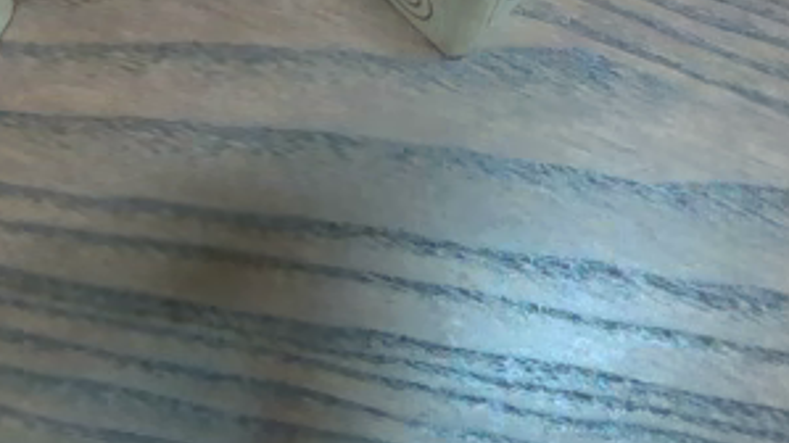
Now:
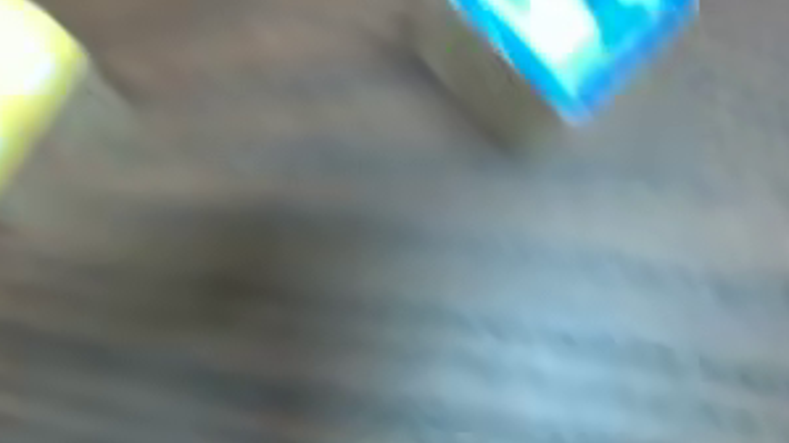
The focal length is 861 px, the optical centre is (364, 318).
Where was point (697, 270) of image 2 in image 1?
[648, 180]
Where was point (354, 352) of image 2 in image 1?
[274, 272]
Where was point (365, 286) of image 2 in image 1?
[285, 201]
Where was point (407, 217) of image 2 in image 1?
[331, 126]
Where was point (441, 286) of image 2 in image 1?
[369, 200]
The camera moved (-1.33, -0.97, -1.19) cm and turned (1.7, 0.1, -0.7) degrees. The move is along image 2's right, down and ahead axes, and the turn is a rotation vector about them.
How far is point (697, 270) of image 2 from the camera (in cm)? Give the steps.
Match in image 1: (648, 180)
Lens distortion: small
Corrected for the turn = (648, 180) rotated by (-1.7, -0.1, 0.7) degrees = (647, 210)
Disparity in y = 210 - 270 = -60 px
Pixels from centre = 210 - 318 = -108 px
Depth = (focal length × move down - pixels from centre × move ahead) / disparity = (861 × (-0.97) - (-108) × (-1.19)) / (-60) = (-835.17 - 128.52) / (-60) = -963.69 / (-60) = 16.1 cm
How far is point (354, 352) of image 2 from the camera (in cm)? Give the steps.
Match in image 1: (274, 272)
Lens distortion: small
Corrected for the turn = (274, 272) rotated by (-1.7, -0.1, 0.7) degrees = (273, 296)
Disparity in x = 273 - 354 = -81 px
Pixels from centre = 273 - 364 = -91 px
Depth = (focal length × move right - pixels from centre × move ahead) / disparity = (861 × (-1.33) - (-91) × (-1.19)) / (-81) = (-1145.13 - 108.29) / (-81) = -1253.42 / (-81) = 15.5 cm
